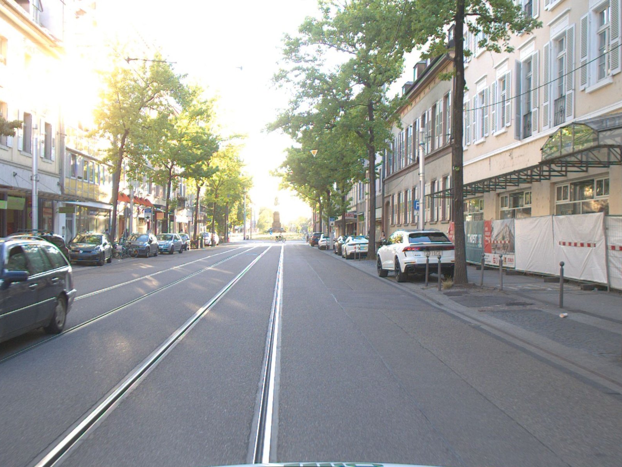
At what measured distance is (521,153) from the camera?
24825 millimetres

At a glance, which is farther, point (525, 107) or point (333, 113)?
point (333, 113)

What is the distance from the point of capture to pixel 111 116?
33804mm

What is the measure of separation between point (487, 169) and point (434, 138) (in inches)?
442

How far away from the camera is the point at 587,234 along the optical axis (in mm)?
17472

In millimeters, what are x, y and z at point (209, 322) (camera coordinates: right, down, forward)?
(-1742, 1449, 10759)

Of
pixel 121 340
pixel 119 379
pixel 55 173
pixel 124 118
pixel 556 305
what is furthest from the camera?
pixel 55 173

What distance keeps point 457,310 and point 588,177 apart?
28.5 feet

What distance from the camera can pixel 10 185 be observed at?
30908 millimetres

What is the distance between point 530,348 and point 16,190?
25.3m

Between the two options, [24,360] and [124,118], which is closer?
[24,360]

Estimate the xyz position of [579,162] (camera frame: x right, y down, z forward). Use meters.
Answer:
(7.32, -1.86, 17.26)

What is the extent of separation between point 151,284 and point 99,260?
12.7 m

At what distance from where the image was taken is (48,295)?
28.6 feet

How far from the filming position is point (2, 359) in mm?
7260

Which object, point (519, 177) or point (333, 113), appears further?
point (333, 113)

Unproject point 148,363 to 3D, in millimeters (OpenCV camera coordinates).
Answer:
(-1914, 1460, 7371)

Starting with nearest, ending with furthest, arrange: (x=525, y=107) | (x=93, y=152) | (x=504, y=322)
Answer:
(x=504, y=322), (x=525, y=107), (x=93, y=152)

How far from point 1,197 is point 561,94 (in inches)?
1124

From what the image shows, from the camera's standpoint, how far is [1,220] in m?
34.3

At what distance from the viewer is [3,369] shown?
6851mm

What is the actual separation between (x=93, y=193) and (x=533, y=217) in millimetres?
32881

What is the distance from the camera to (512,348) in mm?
9072
